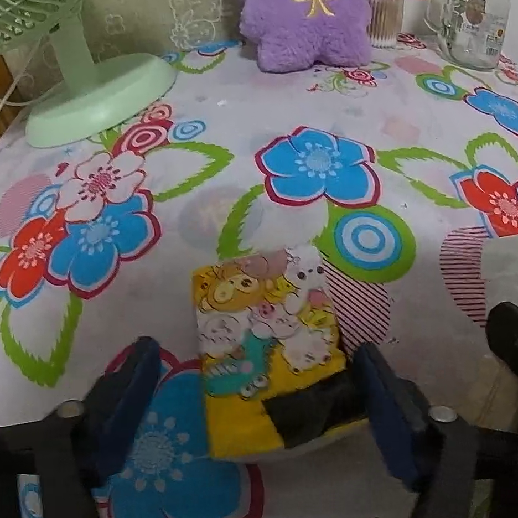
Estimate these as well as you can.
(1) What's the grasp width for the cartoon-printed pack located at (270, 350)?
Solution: 0.048 metres
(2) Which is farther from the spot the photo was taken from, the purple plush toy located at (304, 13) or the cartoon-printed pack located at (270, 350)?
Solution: the purple plush toy
